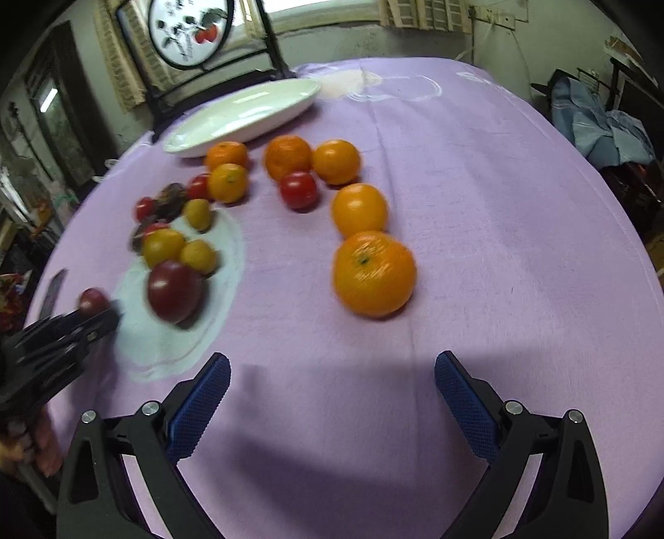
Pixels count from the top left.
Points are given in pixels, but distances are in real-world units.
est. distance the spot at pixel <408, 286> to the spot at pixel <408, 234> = 5.4 centimeters
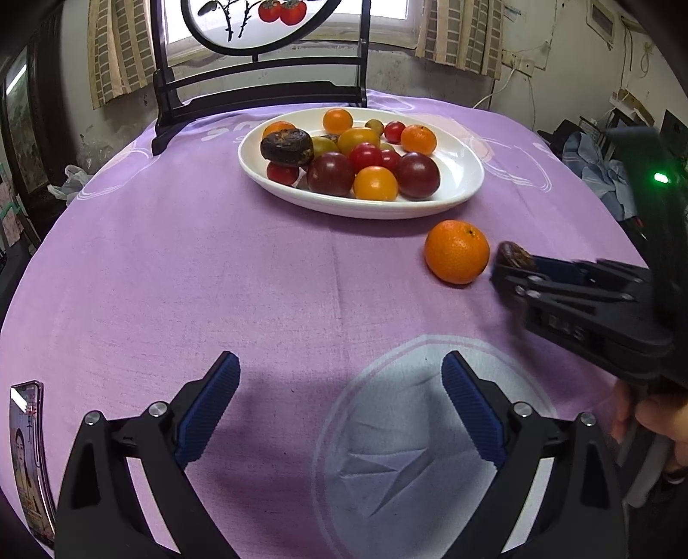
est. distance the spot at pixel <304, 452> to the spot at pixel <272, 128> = 28.4 centimeters
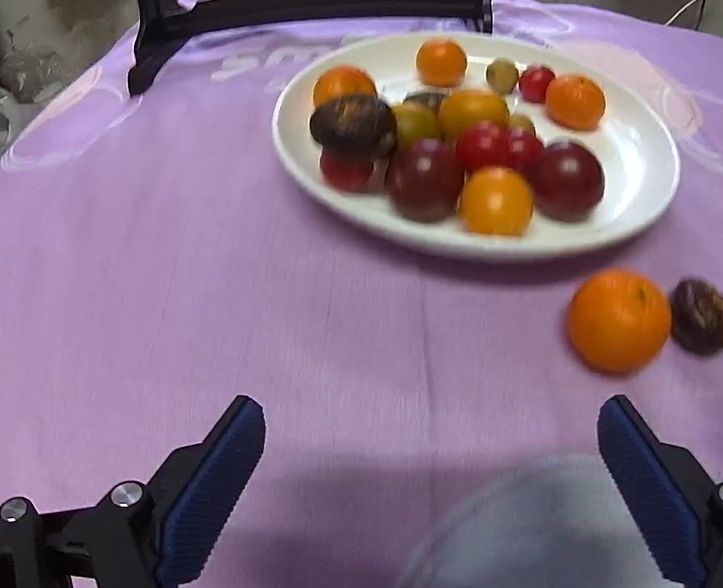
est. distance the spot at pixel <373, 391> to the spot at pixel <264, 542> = 7.5 centimeters
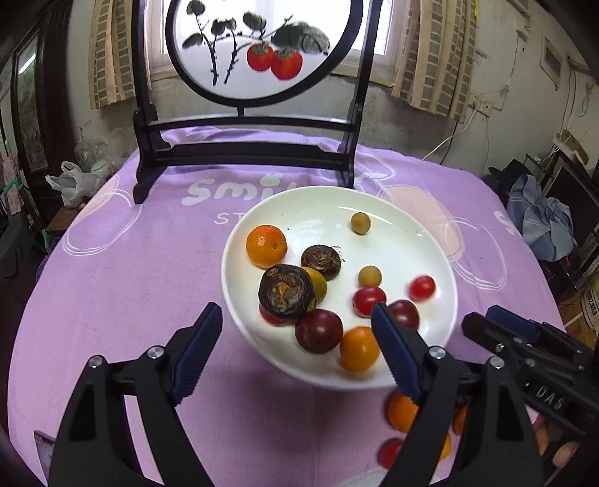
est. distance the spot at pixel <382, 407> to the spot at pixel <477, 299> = 20.0 centimeters
